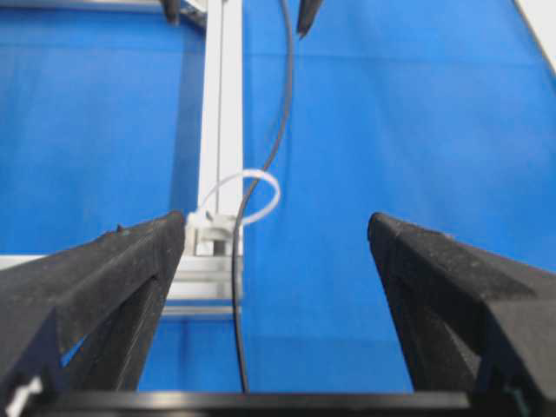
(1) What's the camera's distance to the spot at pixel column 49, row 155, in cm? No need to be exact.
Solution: Seen from the camera, the spot at pixel column 49, row 155 lies at a depth of 41 cm.
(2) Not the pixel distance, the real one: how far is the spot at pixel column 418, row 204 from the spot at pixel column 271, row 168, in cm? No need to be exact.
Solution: The spot at pixel column 418, row 204 and the spot at pixel column 271, row 168 are 12 cm apart.
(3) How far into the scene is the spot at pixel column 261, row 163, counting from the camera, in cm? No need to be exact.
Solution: The spot at pixel column 261, row 163 lies at roughly 43 cm from the camera.
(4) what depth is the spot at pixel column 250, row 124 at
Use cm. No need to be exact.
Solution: The spot at pixel column 250, row 124 sits 46 cm from the camera.
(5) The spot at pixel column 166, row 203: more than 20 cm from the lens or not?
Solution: Yes.
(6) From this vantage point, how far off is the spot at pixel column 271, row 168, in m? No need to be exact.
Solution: From where the picture was taken, the spot at pixel column 271, row 168 is about 0.43 m away.
